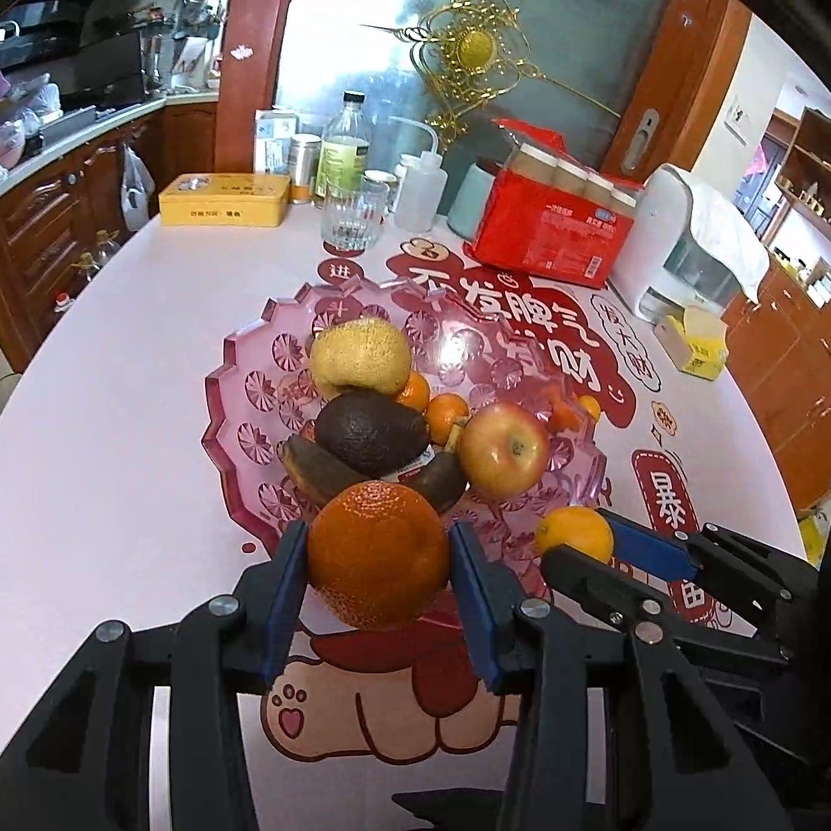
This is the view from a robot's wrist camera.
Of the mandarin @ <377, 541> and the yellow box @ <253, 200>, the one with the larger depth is the yellow box.
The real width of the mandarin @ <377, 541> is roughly 4.1cm.
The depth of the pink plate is 26.0cm.
